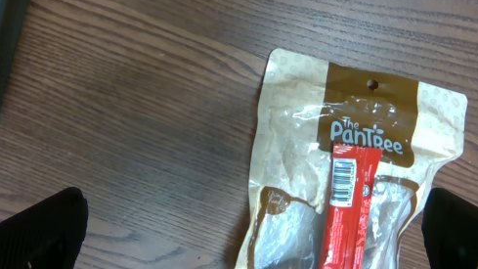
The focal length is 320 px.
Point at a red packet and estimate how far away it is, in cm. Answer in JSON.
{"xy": [354, 159], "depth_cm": 21.3}
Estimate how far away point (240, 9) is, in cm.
22.8
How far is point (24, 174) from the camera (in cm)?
24.0
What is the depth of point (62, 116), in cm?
23.5
